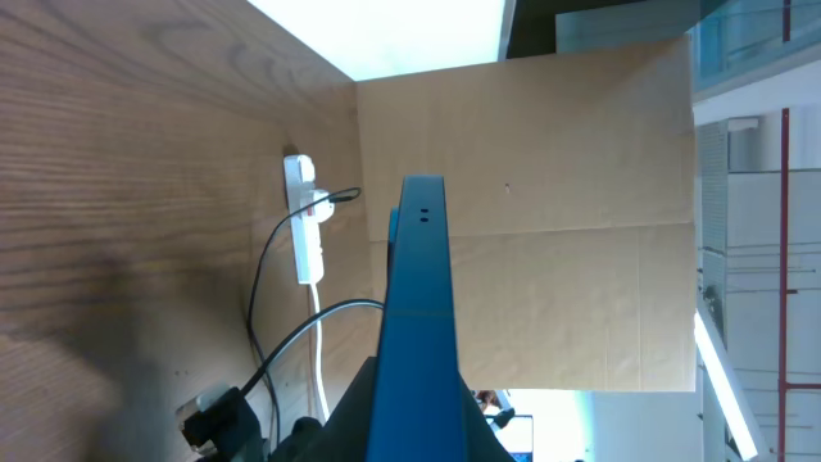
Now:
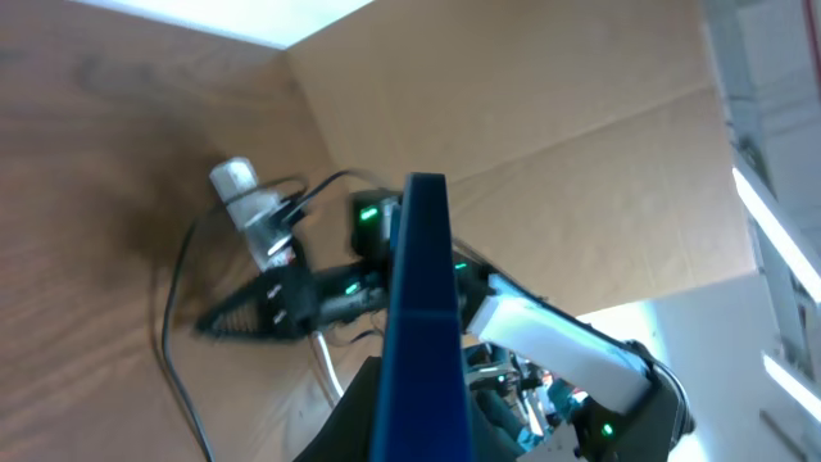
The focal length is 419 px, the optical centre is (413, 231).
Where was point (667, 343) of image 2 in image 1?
[597, 460]
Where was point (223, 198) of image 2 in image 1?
[287, 181]
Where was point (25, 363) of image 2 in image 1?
[148, 247]
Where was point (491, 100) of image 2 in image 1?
[514, 178]
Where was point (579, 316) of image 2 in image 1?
[534, 388]
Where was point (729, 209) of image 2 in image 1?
[683, 330]
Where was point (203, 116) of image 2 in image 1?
[292, 112]
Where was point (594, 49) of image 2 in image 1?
[608, 165]
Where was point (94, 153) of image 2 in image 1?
[224, 113]
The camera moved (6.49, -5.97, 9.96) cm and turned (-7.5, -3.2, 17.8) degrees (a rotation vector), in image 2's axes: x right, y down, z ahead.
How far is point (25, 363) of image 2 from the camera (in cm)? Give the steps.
Same point in image 1: (148, 247)
Lens distortion: small
Corrected for the turn = (148, 247) rotated by (7.5, 3.2, -17.8) degrees = (190, 267)
Shift in x = 190 − 25 = 165 px
Pixels from centre = 190 − 413 = -223 px
Depth = (focal length × move right − pixels from centre × move ahead) / shift = (419 × 6.49 − (-223) × 9.96) / 165 = (2719.31 − (-2221.08)) / 165 = 4940.39 / 165 = 29.9 cm
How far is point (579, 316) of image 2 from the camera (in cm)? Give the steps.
Same point in image 1: (534, 388)
Lens distortion: small
Corrected for the turn = (534, 388) rotated by (7.5, 3.2, -17.8) degrees = (589, 285)
Shift in y = 285 − 316 = -31 px
Pixels from centre = 285 − 231 = 54 px
Depth = (focal length × move down − pixels from centre × move ahead) / shift = (419 × (-5.97) − 54 × 9.96) / (-31) = (-2501.43 − 537.84) / (-31) = -3039.27 / (-31) = 98.0 cm
